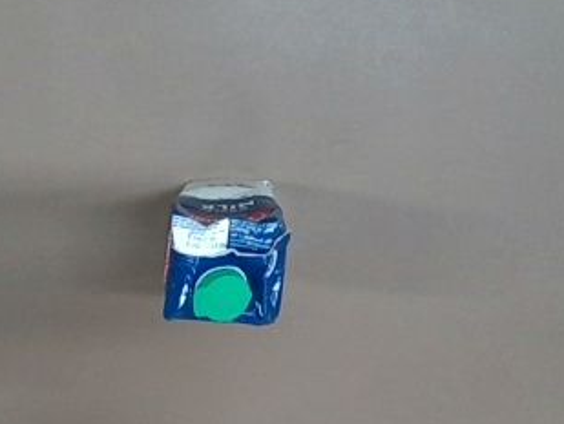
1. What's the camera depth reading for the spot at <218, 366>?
0.634m.
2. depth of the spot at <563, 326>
0.651m.
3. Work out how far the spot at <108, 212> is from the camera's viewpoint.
0.600m.
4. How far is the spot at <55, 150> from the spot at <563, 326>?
0.474m.
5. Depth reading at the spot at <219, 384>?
0.637m.
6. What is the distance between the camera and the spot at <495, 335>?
0.648m.
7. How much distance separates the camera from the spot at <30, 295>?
0.608m.
